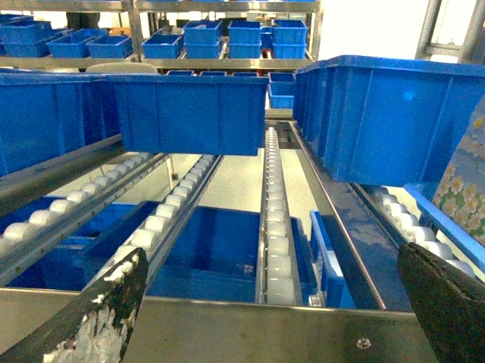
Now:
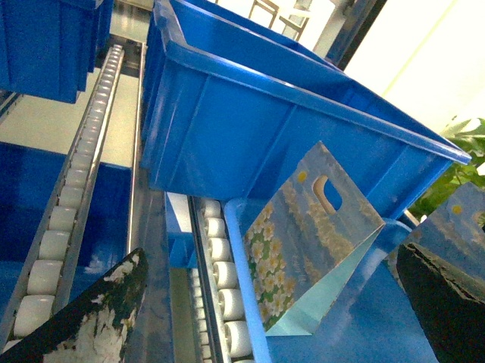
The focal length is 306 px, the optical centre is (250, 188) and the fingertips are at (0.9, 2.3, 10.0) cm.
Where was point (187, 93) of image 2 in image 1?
[356, 89]
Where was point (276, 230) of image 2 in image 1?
[465, 178]
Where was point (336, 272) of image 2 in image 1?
out of view
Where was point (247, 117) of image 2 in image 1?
[409, 100]
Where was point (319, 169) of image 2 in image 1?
out of view
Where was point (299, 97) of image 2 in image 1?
[454, 68]
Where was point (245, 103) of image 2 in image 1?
[405, 87]
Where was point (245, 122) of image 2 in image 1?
[408, 104]
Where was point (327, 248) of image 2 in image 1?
out of view
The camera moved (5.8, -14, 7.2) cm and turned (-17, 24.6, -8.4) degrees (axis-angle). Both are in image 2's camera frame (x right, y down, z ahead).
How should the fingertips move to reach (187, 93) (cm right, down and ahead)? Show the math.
Match in image 1: (356, 89)
Lens distortion: small
With the camera's turn undone = (356, 89) rotated by (17, -24.6, 8.4) degrees = (247, -6)
Disparity in y = -6 - 93 = -99 px
Pixels from centre = -6 - 188 = -194 px
Depth = (focal length * move down - pixels from centre * move ahead) / disparity = (306 * (-14) - (-194) * 7.2) / (-99) = (-4284 - (-1396.8)) / (-99) = -2887.2 / (-99) = 29.2 cm
Right of the camera = (x - centre x) * depth / focal length = (187 - 250) * 29.2 / 306 = -6.0 cm
Down from the camera = (y - centre y) * depth / focal length = (93 - 188) * 29.2 / 306 = -9.1 cm
Offset = (right, down, depth) - fingertips = (-6.0, -9.1, 29.2) - (0.9, 2.3, 10.0) = (-6.9, -11.4, 19.2) cm
Would the fingertips close on that exact spot? no
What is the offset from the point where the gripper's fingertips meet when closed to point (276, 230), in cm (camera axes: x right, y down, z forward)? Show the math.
Match in image 1: (465, 178)
Lens distortion: small
With the camera's turn undone = (465, 178) rotated by (17, -24.6, 8.4) degrees = (316, 112)
Disparity in y = 112 - 230 = -118 px
Pixels from centre = 112 - 188 = -76 px
Depth = (focal length * move down - pixels from centre * move ahead) / disparity = (306 * (-14) - (-76) * 7.2) / (-118) = (-4284 - (-547.2)) / (-118) = -3736.8 / (-118) = 31.7 cm
Right of the camera = (x - centre x) * depth / focal length = (276 - 250) * 31.7 / 306 = 2.7 cm
Down from the camera = (y - centre y) * depth / focal length = (230 - 188) * 31.7 / 306 = 4.4 cm
Offset = (right, down, depth) - fingertips = (2.7, 4.4, 31.7) - (0.9, 2.3, 10.0) = (1.8, 2.1, 21.7) cm
Would the fingertips close on that exact spot? no
